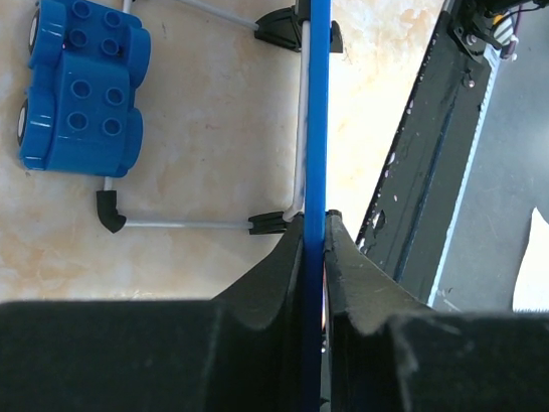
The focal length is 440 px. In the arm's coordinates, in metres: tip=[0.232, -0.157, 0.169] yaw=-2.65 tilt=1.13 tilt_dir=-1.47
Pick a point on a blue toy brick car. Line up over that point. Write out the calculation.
Blue toy brick car: at (90, 41)
Where the gripper would land: (158, 224)
Error right in the picture ≈ -0.049 m
Error up in the picture ≈ 0.099 m
Picture right, in the arm's axes = (cos(yaw), sin(yaw)) = (cos(-2.65), sin(-2.65)) = (-0.882, -0.472)
Picture up, in the arm's axes = (-sin(yaw), cos(yaw)) = (0.472, -0.882)
Move = error right · picture right + error up · picture up = -0.049 · (-0.882, -0.472) + 0.099 · (0.472, -0.882) = (0.090, -0.064) m
Goal = tip + move = (0.232, -0.157) + (0.090, -0.064) = (0.322, -0.221) m
Length of the move = √(0.090² + (-0.064)²) = 0.110 m
Lined up already (within 0.02 m)? 0.110 ≥ 0.02, so no
